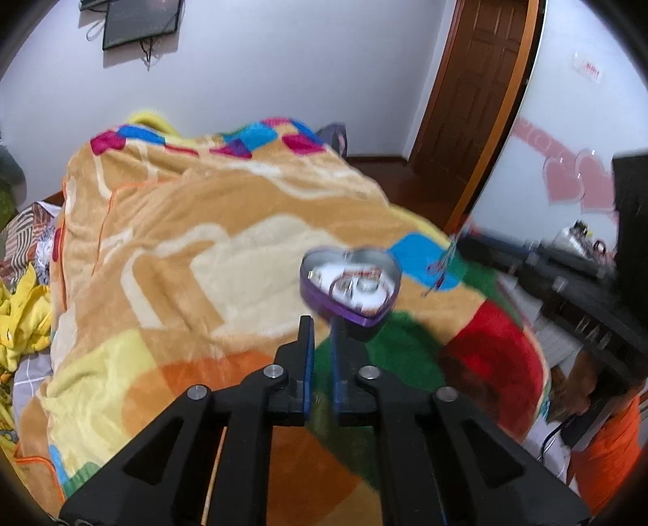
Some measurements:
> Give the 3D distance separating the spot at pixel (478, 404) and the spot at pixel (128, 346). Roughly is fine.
30 centimeters.
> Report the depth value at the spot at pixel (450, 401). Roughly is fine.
6 centimeters.
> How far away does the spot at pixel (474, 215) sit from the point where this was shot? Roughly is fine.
112 centimeters.
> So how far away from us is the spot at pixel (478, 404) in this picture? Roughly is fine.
17 centimeters.
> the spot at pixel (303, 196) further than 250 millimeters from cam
Yes.
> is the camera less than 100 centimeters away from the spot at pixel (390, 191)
No.
